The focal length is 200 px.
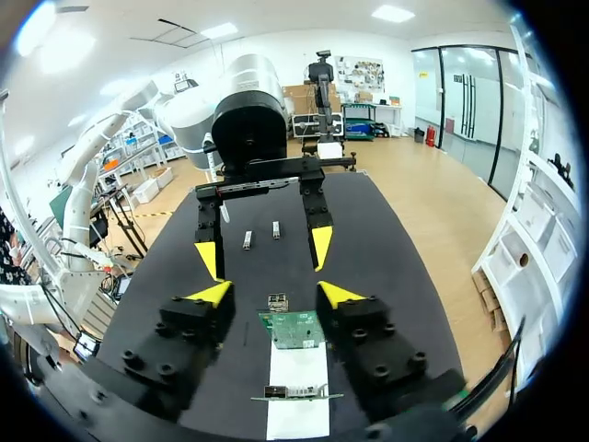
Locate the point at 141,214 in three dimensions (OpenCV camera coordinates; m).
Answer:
(-1.994, -0.005, 2.234)

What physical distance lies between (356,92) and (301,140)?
166.2 centimetres

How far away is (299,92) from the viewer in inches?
106.95

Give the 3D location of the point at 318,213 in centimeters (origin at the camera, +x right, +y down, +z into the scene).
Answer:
(3.4, -0.1, 17.5)

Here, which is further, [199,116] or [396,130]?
[396,130]

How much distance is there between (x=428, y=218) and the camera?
4.668 ft

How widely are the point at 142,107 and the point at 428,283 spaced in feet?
2.878

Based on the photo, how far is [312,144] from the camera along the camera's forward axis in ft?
9.328

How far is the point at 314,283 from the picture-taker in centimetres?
33.2

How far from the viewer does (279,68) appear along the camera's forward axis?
9.398 ft

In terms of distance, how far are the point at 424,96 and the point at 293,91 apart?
10.040 ft

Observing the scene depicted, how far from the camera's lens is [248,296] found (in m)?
0.326

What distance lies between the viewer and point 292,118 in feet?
9.601

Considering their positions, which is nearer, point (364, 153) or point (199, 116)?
point (199, 116)

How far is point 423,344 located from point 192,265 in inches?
18.86

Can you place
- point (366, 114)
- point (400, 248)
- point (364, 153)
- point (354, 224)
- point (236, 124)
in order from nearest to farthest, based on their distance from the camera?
point (236, 124)
point (400, 248)
point (354, 224)
point (364, 153)
point (366, 114)

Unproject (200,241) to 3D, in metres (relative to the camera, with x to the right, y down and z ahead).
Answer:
(-0.075, 0.025, 0.167)

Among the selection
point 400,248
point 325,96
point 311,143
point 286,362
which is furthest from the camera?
point 311,143

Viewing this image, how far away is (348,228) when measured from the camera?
433 millimetres

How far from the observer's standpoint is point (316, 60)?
2.751 metres

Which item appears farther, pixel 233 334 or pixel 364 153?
pixel 364 153

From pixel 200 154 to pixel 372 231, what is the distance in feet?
1.317

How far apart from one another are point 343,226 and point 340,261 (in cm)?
10.5
